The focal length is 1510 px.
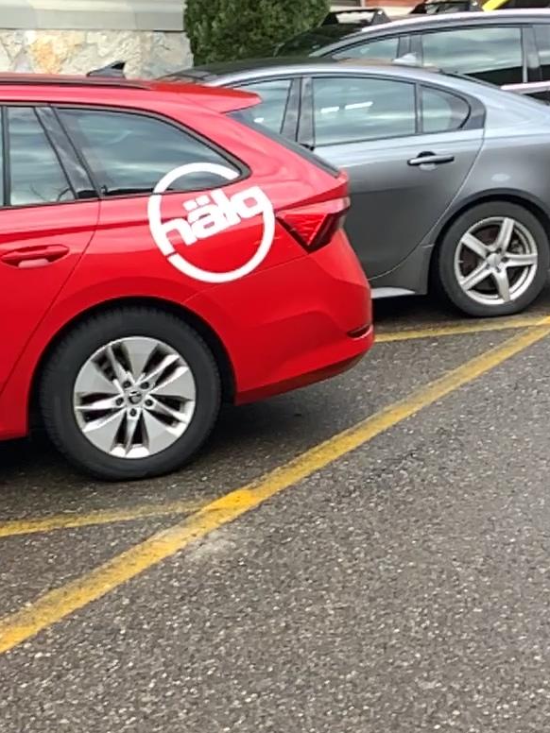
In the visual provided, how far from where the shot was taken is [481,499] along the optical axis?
4.94 metres

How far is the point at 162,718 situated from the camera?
138 inches

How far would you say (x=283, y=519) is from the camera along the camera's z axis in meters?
4.84

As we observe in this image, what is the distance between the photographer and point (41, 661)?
3848mm

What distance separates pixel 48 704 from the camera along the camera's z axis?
3.60m
